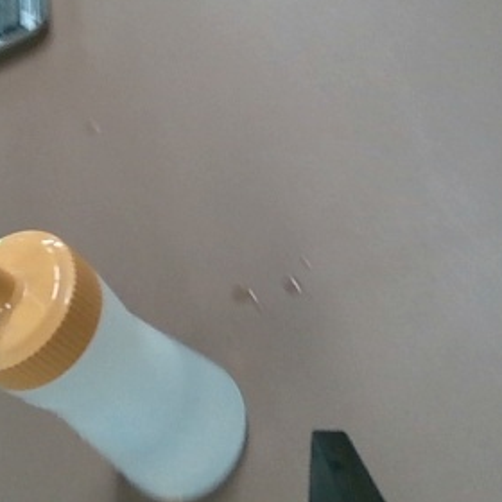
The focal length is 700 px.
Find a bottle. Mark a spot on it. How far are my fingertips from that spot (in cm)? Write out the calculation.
Where the fingertips would meet: at (112, 443), depth ≈ 16.4 cm
Bottle: at (33, 321), depth ≈ 22.0 cm
Forward = object depth - fingertip depth = 22.0 - 16.4 = 5.6 cm
Right of the fingertips ≈ -2.9 cm
Down from the fingertips ≈ -1.8 cm
Total distance = √(forward² + right² + down²) = √(5.6² + (-2.9)² + (-1.8)²) = 6.6 cm
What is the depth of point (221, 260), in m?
0.40
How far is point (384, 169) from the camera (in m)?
0.39
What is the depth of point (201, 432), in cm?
30.2
